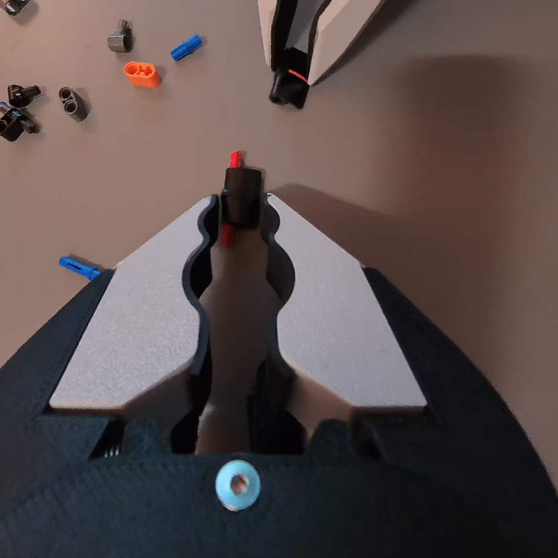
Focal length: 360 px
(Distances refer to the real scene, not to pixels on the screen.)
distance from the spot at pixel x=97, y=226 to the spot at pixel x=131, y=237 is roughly 0.7in
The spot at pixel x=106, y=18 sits 6.3in from the camera.
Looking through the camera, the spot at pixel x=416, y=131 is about 5.9in away.
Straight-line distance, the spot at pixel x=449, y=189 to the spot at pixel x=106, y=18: 7.2in.
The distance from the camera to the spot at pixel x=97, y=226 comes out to 6.1in.
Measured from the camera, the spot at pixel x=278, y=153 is 6.0in away.
